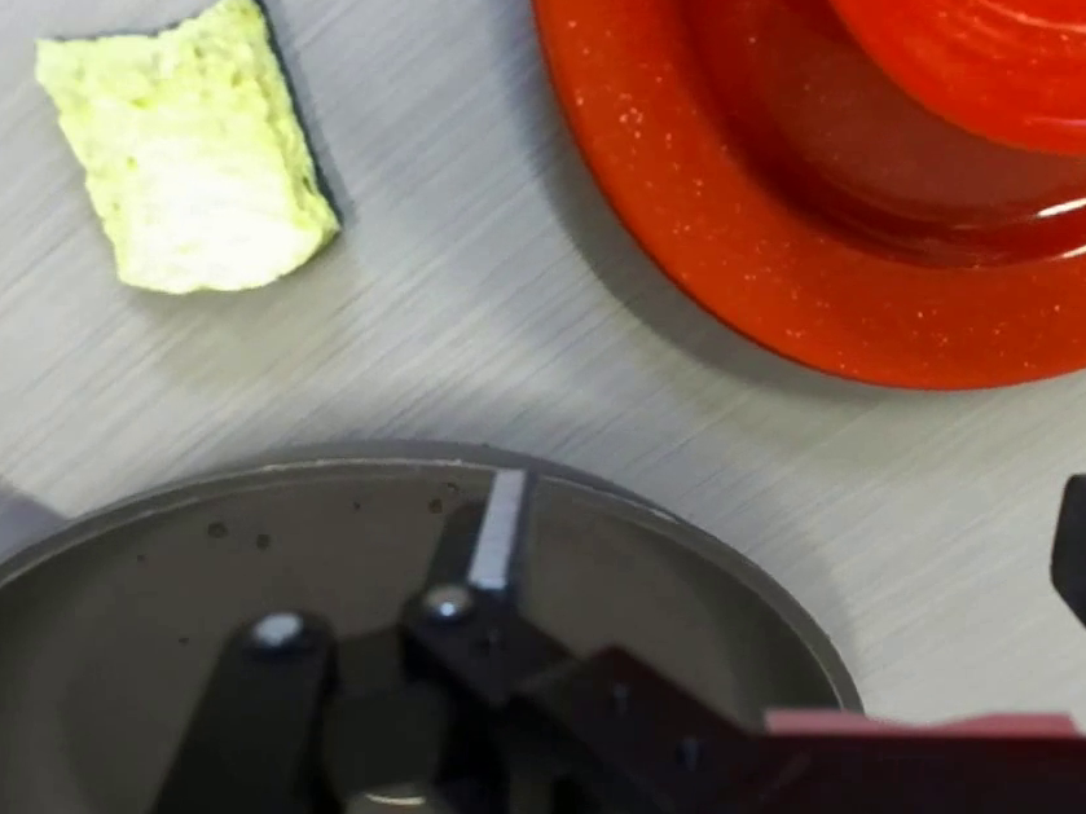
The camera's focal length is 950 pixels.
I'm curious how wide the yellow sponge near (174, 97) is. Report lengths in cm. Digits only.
5.3

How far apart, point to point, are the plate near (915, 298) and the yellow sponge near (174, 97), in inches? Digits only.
8.0

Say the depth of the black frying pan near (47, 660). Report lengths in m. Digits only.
0.310

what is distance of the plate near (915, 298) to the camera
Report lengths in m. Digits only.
0.277

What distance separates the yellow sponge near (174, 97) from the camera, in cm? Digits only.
22.6

